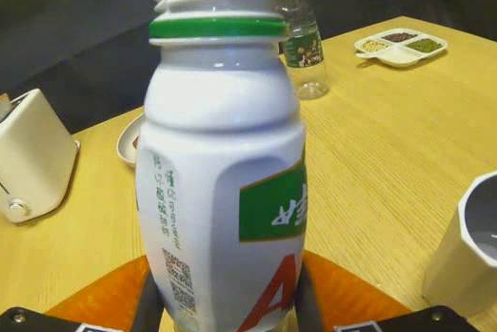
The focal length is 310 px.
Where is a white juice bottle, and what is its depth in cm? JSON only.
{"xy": [223, 176], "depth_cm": 7.4}
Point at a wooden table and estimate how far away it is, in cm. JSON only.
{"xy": [434, 119], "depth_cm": 32.5}
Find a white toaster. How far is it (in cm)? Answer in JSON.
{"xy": [20, 157], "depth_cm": 35.2}
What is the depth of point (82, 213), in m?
0.381
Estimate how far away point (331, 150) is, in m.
0.345
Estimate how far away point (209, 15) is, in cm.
7.3
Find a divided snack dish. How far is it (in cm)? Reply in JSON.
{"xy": [401, 47], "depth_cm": 52.1}
